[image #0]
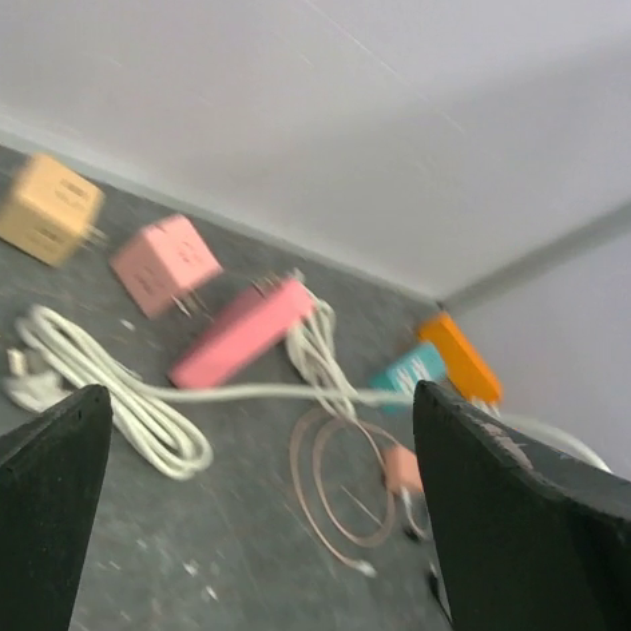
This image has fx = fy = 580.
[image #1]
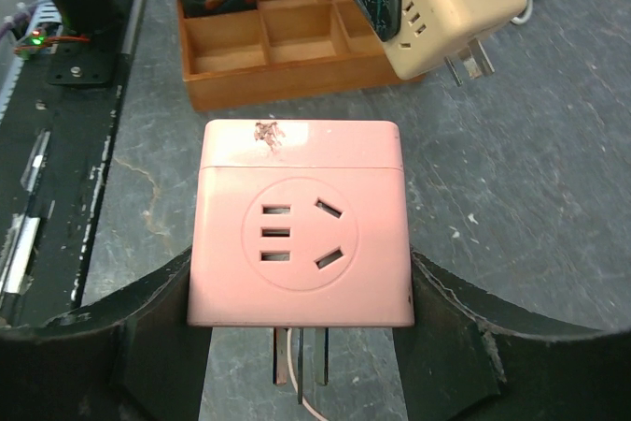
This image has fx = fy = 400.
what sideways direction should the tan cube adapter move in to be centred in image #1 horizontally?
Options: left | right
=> left
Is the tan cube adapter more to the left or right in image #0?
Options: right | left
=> left
